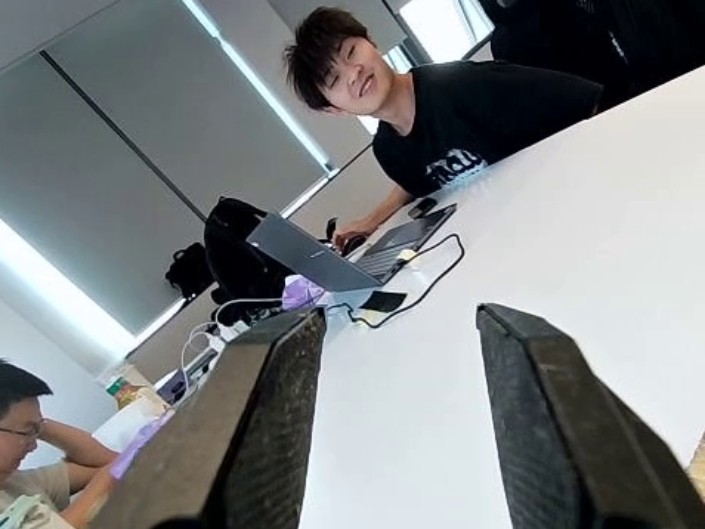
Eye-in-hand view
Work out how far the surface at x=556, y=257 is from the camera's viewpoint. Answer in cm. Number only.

45.7

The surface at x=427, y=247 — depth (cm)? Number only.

82.4

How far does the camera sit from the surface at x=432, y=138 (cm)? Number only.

103.9

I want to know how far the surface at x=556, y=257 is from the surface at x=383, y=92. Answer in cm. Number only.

68.3

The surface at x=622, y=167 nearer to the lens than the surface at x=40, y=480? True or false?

True

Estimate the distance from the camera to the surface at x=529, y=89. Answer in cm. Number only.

89.2

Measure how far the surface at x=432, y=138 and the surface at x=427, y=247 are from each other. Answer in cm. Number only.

34.0

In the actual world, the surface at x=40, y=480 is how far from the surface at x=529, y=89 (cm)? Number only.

146.9

